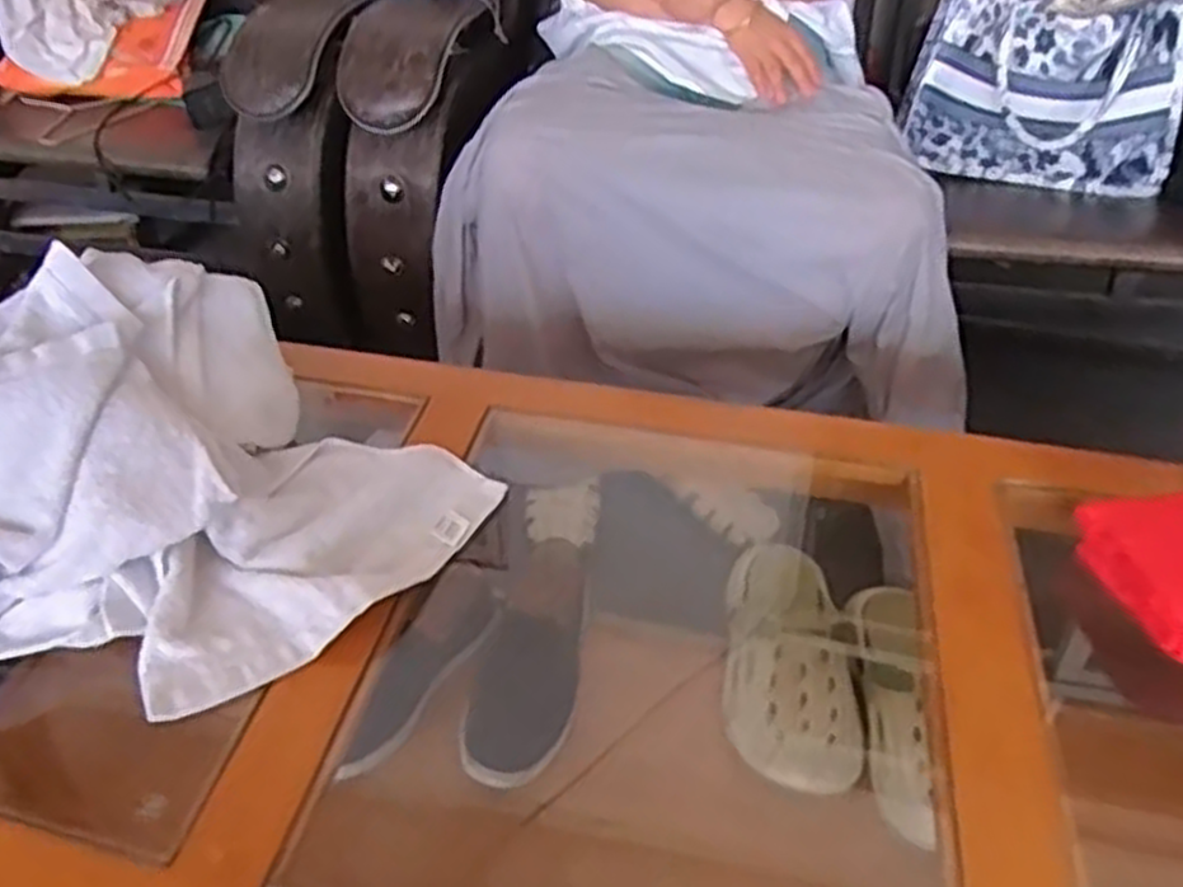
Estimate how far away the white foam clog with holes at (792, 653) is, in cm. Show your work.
Edge pixels: (766, 543), (808, 793)
Real size ≈ 24.4 cm
Size in the image = √((808 - 766)² + (793 - 543)²) = 254 px
Focal length ≈ 1000 px
Distance = focal length × real size / size in the image = 1000 × 24.4 / 254 = 96.1 cm
